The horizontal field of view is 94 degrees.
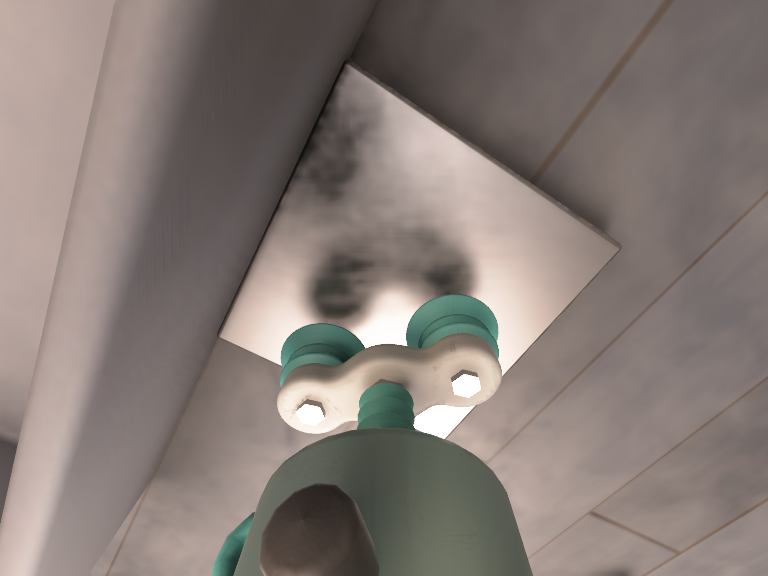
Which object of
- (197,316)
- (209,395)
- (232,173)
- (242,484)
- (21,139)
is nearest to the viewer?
(232,173)

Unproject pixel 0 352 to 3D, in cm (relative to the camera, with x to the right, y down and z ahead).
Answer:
(-17.8, 3.0, 16.7)

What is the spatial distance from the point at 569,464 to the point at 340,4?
0.771 feet

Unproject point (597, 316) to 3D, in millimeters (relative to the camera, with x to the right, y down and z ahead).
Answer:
(97, 13, 164)

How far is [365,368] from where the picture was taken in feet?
0.34

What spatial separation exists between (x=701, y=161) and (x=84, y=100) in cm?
22.2

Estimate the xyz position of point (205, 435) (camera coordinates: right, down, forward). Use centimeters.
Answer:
(-9.9, 8.2, 19.9)

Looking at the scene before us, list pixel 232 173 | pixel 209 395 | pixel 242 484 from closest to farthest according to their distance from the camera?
pixel 232 173 → pixel 209 395 → pixel 242 484

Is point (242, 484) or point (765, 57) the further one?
point (242, 484)

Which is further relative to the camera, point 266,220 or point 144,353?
point 266,220

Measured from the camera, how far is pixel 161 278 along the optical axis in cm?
6.2

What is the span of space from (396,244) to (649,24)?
0.11 m

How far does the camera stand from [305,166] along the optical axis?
0.409 ft

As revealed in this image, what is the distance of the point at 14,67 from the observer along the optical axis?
0.389 ft

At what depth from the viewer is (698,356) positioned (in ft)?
0.56

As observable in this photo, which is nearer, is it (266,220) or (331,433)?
(266,220)

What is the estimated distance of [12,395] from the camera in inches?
7.02

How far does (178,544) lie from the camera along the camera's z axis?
0.24 m

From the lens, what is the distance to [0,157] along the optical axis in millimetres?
131

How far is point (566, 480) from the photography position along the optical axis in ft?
0.69

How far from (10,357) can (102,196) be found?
19.2cm

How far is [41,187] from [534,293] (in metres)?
0.19

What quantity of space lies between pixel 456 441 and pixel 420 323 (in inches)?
4.20
